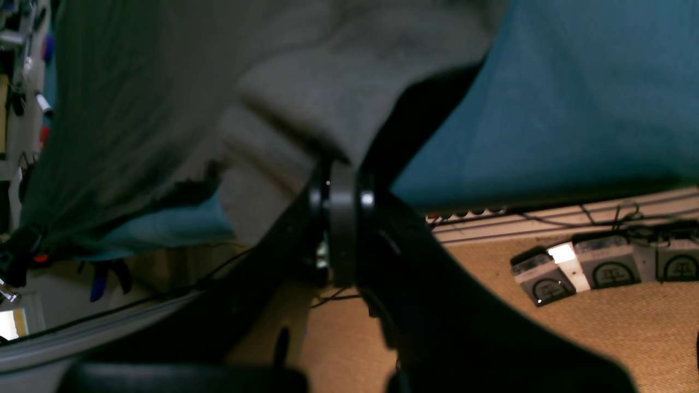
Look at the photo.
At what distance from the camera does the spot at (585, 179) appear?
11.9 centimetres
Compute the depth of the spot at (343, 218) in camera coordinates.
9.1 centimetres
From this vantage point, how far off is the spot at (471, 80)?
13.1 centimetres
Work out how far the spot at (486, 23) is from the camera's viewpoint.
13.0 centimetres
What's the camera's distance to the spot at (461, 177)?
14.2 centimetres
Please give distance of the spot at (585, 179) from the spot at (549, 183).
1.3 centimetres
